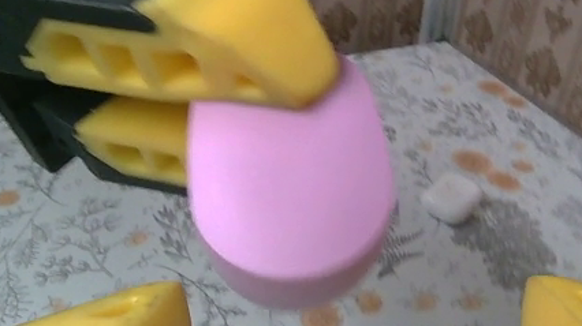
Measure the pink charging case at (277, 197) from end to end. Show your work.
Physical size: about 3.7 cm
Endpoints: (196, 222), (389, 163)
Size in the image = sqrt((389 - 196)^2 + (222 - 163)^2) = 202 px
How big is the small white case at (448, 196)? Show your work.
Physical size: about 4.3 cm
Endpoints: (431, 186), (472, 210)
Size in the image = sqrt((472 - 431)^2 + (210 - 186)^2) = 48 px
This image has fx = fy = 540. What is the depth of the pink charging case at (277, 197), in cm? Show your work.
Depth = focal length * physical size / size in the image = 540 * 3.7 / 202 = 9.9 cm
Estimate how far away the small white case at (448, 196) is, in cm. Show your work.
Depth = focal length * physical size / size in the image = 540 * 4.3 / 48 = 48.4 cm
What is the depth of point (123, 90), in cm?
11.8
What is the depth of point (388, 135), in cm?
60.2
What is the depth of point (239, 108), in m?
0.109
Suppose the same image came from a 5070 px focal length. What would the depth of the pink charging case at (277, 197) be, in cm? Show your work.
Depth = focal length * physical size / size in the image = 5070 * 3.7 / 202 = 92.9 cm
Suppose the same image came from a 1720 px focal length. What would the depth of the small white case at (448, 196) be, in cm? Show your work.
Depth = focal length * physical size / size in the image = 1720 * 4.3 / 48 = 154.1 cm
